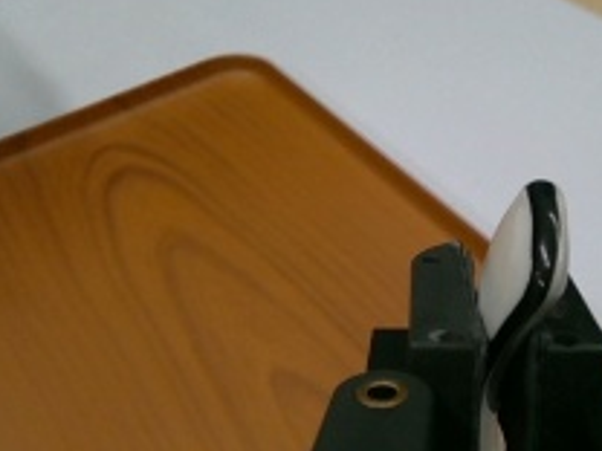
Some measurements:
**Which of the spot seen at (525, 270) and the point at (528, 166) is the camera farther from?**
point at (528, 166)

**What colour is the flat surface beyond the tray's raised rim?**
It is a pale greyish white.

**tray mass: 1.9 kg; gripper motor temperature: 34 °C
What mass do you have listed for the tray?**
1.9 kg

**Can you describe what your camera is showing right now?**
A brown wood-grain tray with a rounded corner rests on a pale surface, while black gripper jaws at the lower right hold a smooth black and white object.

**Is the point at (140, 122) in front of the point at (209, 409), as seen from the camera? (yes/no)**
No

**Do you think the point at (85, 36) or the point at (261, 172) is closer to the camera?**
point at (261, 172)

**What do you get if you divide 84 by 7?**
Dividing 84 by 7 gives 12.

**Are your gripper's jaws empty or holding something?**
Holding something

